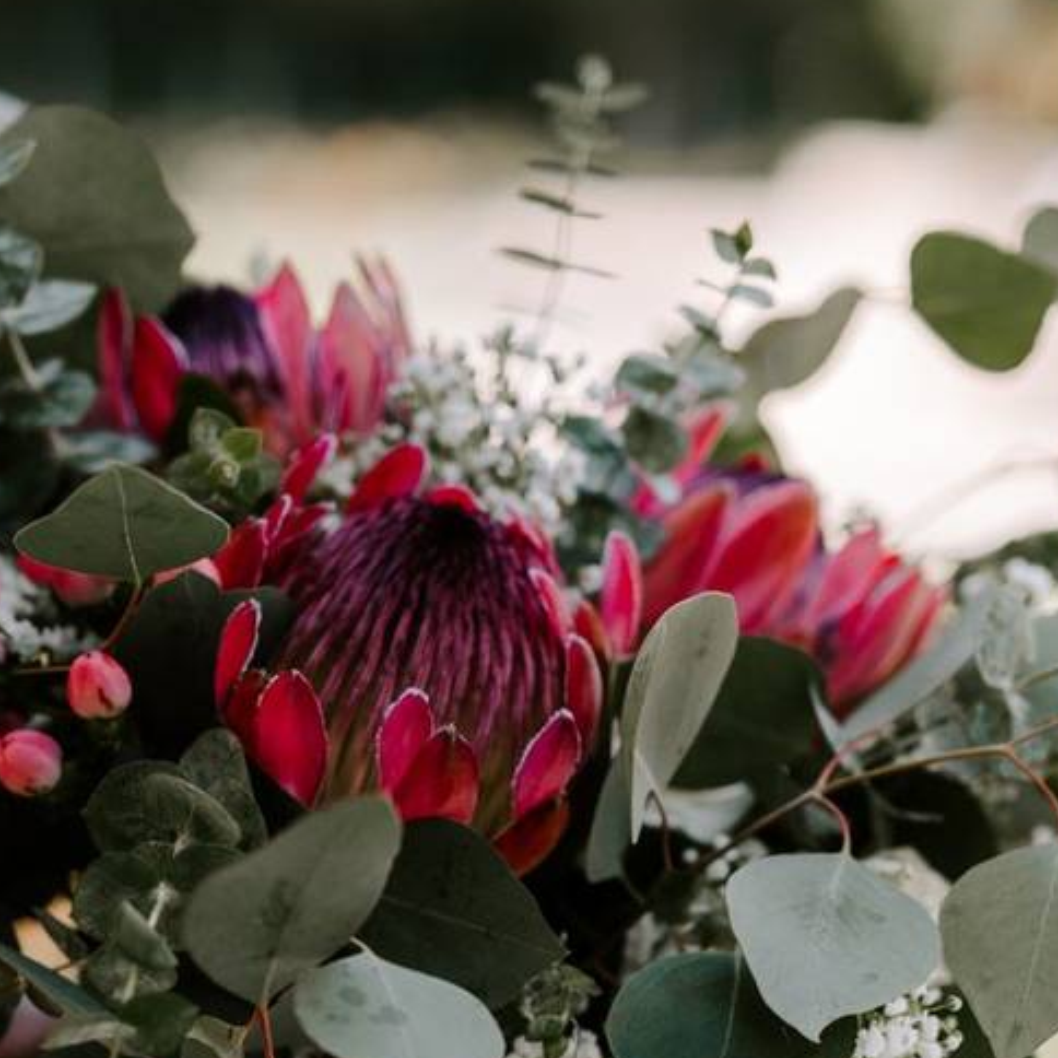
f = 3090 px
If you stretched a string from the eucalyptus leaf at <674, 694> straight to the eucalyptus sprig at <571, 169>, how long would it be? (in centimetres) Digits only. 18.7
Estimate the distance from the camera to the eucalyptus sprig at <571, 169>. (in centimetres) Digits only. 81.8
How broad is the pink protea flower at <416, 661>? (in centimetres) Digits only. 9.2
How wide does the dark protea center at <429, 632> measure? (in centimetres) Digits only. 6.4
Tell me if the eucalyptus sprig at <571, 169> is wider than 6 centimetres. Nope
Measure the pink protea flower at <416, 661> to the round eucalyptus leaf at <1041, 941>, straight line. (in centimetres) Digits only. 14.8
